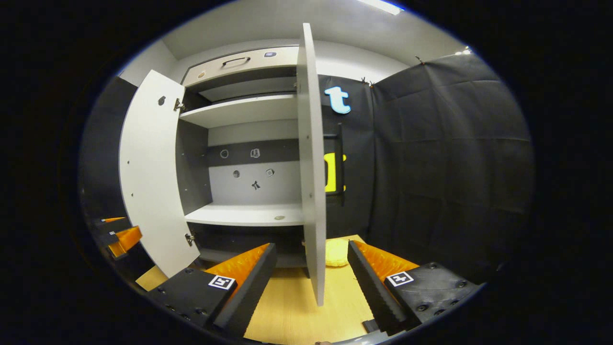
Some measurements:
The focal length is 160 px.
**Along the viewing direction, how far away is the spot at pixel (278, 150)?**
Depth: 66.6 centimetres.

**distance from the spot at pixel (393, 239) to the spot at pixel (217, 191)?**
Approximately 120.7 centimetres.

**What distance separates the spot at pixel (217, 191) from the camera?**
Roughly 66.2 centimetres from the viewpoint.

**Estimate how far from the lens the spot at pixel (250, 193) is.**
68.1 centimetres.

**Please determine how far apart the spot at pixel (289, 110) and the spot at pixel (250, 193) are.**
About 45.2 centimetres apart.

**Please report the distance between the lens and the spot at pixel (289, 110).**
I'd say 54.7 centimetres.

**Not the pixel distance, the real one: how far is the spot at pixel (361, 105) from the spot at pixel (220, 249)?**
I get 147.9 centimetres.

